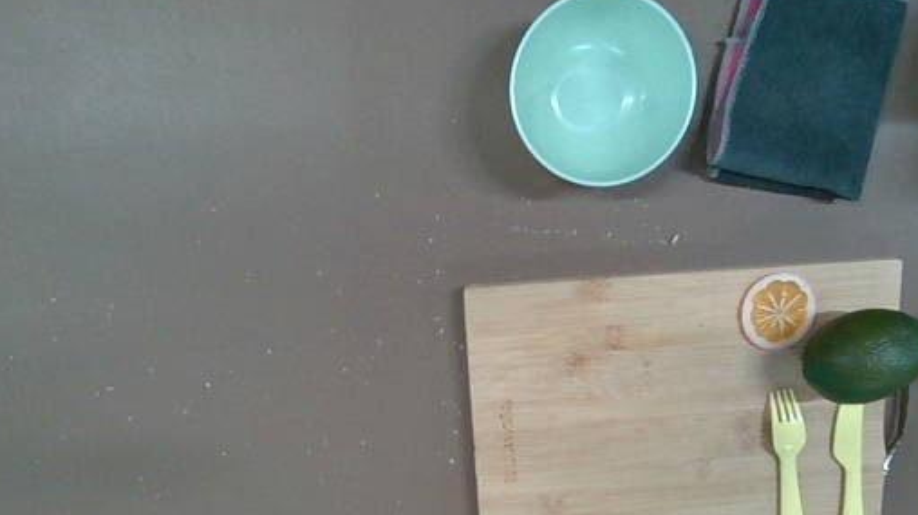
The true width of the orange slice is 5.4 cm.
